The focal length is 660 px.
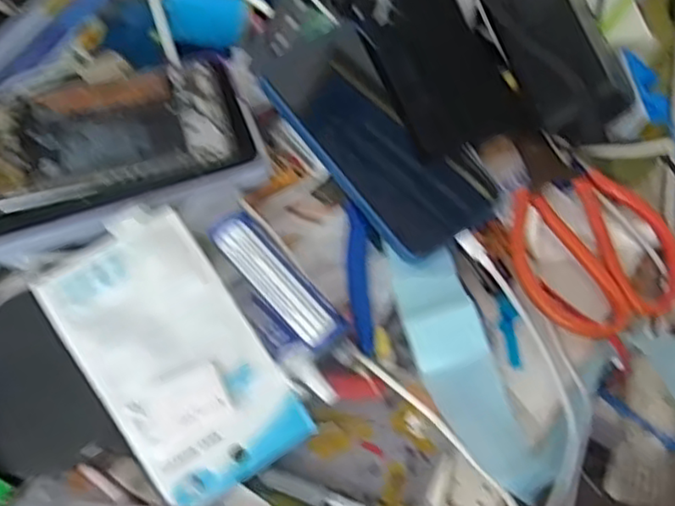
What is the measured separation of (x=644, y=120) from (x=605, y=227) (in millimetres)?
74

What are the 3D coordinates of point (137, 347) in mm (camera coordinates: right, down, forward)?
(-100, 48, 346)

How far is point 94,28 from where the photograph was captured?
47.2 centimetres

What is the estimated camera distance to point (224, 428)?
34.2 centimetres

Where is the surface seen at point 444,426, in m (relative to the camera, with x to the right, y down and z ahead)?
(0.057, 0.093, 0.347)

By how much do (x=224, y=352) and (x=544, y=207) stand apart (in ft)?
0.710

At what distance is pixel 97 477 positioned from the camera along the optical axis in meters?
0.355

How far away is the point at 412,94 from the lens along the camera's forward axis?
42.4 cm

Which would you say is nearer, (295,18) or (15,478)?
(15,478)

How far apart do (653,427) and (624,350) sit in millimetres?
58

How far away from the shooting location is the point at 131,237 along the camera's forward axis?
0.356 meters

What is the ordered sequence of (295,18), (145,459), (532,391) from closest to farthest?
(145,459)
(532,391)
(295,18)

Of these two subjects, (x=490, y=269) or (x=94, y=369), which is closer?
(x=94, y=369)

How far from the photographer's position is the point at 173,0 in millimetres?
454

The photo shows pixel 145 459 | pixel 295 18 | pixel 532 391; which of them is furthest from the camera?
pixel 295 18

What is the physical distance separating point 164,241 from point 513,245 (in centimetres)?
20.4

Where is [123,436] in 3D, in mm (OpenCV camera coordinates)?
(-106, 91, 340)

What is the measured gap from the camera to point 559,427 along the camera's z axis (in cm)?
36.9

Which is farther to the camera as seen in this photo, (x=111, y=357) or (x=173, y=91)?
(x=173, y=91)

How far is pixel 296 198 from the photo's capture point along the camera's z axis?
41.6 centimetres

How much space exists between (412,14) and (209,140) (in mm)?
167

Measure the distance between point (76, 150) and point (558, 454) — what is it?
32.7 cm

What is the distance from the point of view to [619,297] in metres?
0.388
